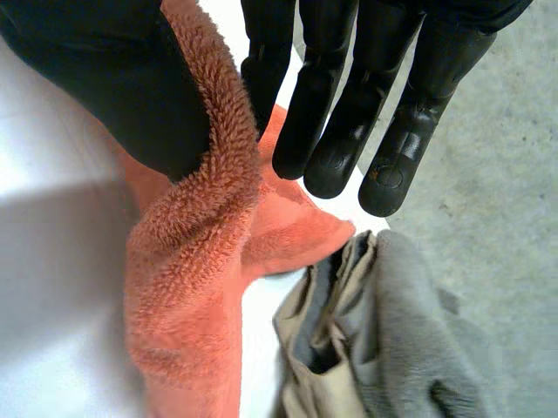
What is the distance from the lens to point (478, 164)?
589mm

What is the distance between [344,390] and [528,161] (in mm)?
525

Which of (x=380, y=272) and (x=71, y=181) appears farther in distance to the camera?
(x=380, y=272)

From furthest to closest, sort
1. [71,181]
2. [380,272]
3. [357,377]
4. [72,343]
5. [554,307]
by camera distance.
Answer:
[554,307] > [380,272] > [357,377] > [71,181] > [72,343]

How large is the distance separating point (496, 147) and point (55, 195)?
630mm

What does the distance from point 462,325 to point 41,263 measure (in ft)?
1.251

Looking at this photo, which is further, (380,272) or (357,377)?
(380,272)

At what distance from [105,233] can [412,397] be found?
0.676ft

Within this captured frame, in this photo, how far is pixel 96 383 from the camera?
17.2 centimetres

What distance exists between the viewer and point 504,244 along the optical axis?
598mm

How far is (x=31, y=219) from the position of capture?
0.584ft

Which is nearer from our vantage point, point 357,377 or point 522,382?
point 357,377

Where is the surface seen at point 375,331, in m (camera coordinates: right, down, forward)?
(0.075, 0.095, 0.259)

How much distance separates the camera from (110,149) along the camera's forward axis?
0.234 m

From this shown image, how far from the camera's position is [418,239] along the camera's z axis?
0.666 meters

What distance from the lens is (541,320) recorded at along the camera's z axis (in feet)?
1.959

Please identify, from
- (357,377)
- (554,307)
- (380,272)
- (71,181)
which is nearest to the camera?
(71,181)

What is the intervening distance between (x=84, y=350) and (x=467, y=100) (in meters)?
0.634

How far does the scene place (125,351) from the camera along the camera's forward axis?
189 millimetres

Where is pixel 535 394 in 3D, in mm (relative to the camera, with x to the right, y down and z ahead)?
(479, 347, 629)

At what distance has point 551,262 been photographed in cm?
57.2

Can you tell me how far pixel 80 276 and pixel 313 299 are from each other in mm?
196

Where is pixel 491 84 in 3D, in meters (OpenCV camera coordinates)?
(0.351, -0.199, 0.555)
